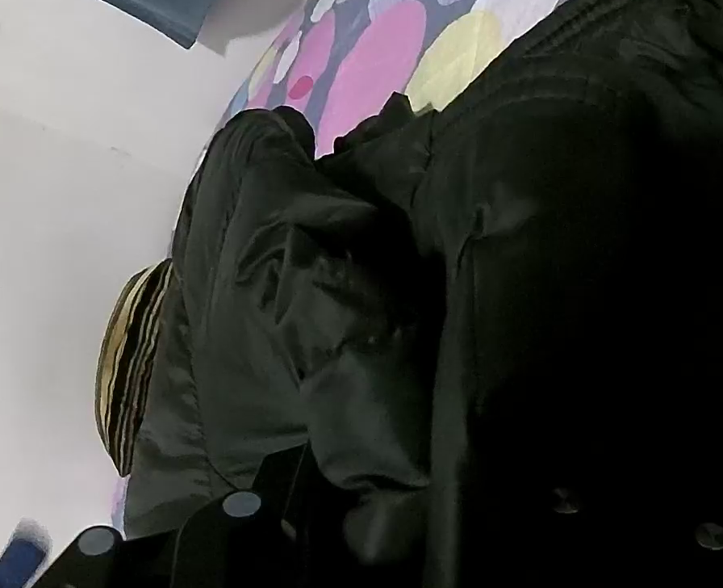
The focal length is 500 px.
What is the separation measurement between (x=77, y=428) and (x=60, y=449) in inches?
2.93

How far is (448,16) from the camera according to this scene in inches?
12.62

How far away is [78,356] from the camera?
1.128m

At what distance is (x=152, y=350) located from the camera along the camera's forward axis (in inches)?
32.25

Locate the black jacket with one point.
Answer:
(680, 269)

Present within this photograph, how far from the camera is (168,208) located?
1340 mm

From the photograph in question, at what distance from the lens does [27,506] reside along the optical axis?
959 millimetres

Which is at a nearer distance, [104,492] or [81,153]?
[104,492]

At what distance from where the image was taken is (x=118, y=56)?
936 mm

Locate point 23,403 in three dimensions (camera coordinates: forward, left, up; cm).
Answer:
(101.0, 84.4, -26.9)

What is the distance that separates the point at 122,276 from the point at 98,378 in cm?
44.2

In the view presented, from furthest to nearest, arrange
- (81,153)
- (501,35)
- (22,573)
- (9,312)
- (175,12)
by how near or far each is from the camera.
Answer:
(81,153) → (9,312) → (175,12) → (501,35) → (22,573)

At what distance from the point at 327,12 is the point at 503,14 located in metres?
0.366

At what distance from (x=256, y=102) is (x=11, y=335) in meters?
0.868

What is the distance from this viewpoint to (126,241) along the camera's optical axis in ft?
4.190

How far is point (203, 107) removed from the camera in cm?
108.5

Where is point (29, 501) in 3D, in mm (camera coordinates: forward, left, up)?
(962, 840, -512)
